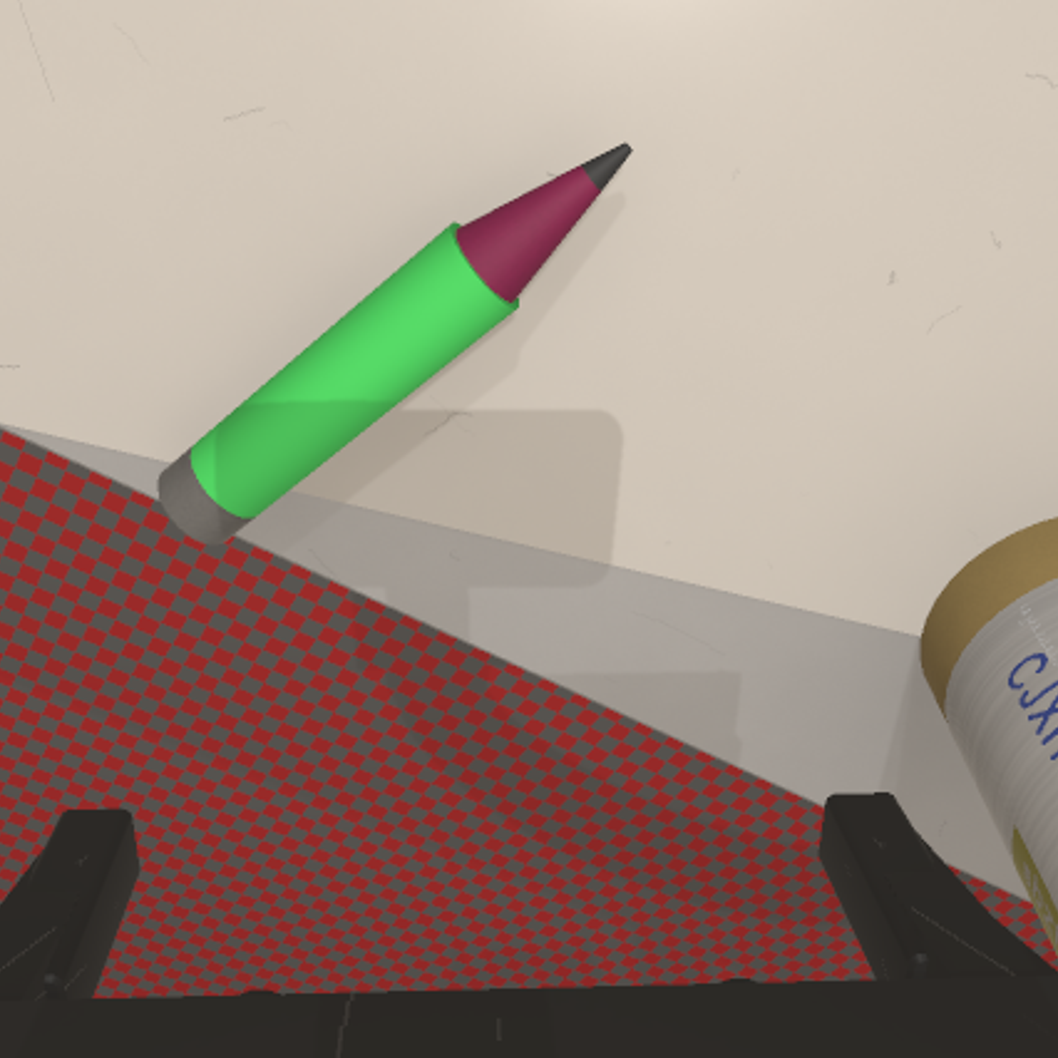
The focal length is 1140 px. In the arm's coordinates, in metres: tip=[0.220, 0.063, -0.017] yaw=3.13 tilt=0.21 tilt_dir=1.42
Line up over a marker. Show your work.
Marker: at (376, 356)
Going straight down, the gripper lands at: (480, 476)
Error right in the picture ≈ -0.016 m
Error up in the picture ≈ 0.031 m
Picture right, in the arm's axes = (cos(yaw), sin(yaw)) = (cos(3.13), sin(3.13)) = (-1.000, 0.012)
Picture up, in the arm's axes = (-sin(yaw), cos(yaw)) = (-0.012, -1.000)
Move = error right × picture right + error up × picture up = -0.016 × (-1.000, 0.012) + 0.031 × (-0.012, -1.000) = (0.016, -0.031) m
Target = tip + move = (0.220, 0.063) + (0.016, -0.031) = (0.236, 0.032) m
Distance to move = √(0.016² + (-0.031)²) = 0.035 m
Lined up to begin with (within 0.02 m)? 0.035 ≥ 0.02, so no
